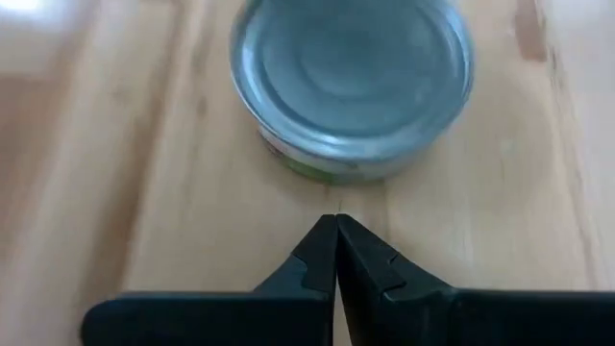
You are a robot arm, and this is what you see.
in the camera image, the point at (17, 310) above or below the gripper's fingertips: Below.
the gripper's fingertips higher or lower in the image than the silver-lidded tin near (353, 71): Lower.
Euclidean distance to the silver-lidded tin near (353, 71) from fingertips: 0.055 m.
